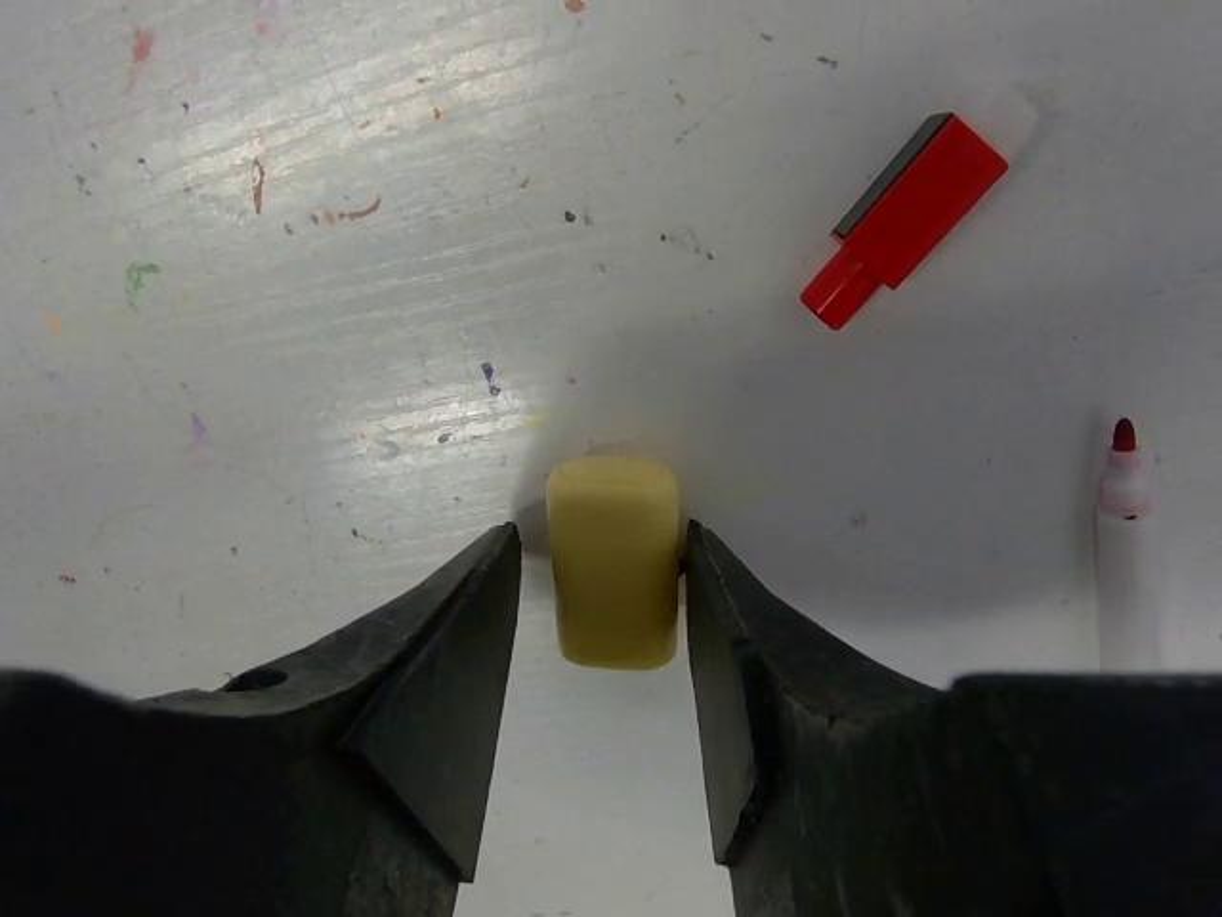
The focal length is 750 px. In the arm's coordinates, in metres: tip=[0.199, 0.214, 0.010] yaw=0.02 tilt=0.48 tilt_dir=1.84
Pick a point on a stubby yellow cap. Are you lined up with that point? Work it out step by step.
Stubby yellow cap: at (613, 564)
Going straight down, the gripper lands at: (599, 547)
Gap right in the image ≈ 0.005 m
Gap up in the image ≈ 0.003 m
Image right, in the arm's axes = (cos(yaw), sin(yaw)) = (cos(0.02), sin(0.02)) = (1.000, 0.020)
Image up, in the arm's axes = (-sin(yaw), cos(yaw)) = (-0.020, 1.000)
Move = gap right × image right + gap up × image up = 0.005 × (1.000, 0.020) + 0.003 × (-0.020, 1.000) = (0.005, 0.003) m
Goal = tip + move = (0.199, 0.214) + (0.005, 0.003) = (0.204, 0.217) m
Length of the move = √(0.005² + 0.003²) = 0.006 m
Lined up (within 0.02 m)? 0.006 < 0.02, so yes
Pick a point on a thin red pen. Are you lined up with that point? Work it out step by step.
Thin red pen: at (1123, 545)
Going straight down, the gripper lands at: (599, 547)
Gap right in the image ≈ 0.098 m
Gap up in the image ≈ 0.005 m
Image right, in the arm's axes = (cos(yaw), sin(yaw)) = (cos(0.02), sin(0.02)) = (1.000, 0.020)
Image up, in the arm's axes = (-sin(yaw), cos(yaw)) = (-0.020, 1.000)
Move = gap right × image right + gap up × image up = 0.098 × (1.000, 0.020) + 0.005 × (-0.020, 1.000) = (0.098, 0.007) m
Goal = tip + move = (0.199, 0.214) + (0.098, 0.007) = (0.297, 0.221) m
Length of the move = √(0.098² + 0.007²) = 0.098 m
Lined up (within 0.02 m)? 0.098 ≥ 0.02, so no
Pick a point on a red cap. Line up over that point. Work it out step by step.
Red cap: at (904, 220)
Going straight down, the gripper lands at: (599, 547)
Gap right in the image ≈ 0.048 m
Gap up in the image ≈ 0.064 m
Image right, in the arm's axes = (cos(yaw), sin(yaw)) = (cos(0.02), sin(0.02)) = (1.000, 0.020)
Image up, in the arm's axes = (-sin(yaw), cos(yaw)) = (-0.020, 1.000)
Move = gap right × image right + gap up × image up = 0.048 × (1.000, 0.020) + 0.064 × (-0.020, 1.000) = (0.047, 0.065) m
Goal = tip + move = (0.199, 0.214) + (0.047, 0.065) = (0.246, 0.279) m
Length of the move = √(0.047² + 0.065²) = 0.080 m
Already lined up (within 0.02 m)? 0.080 ≥ 0.02, so no
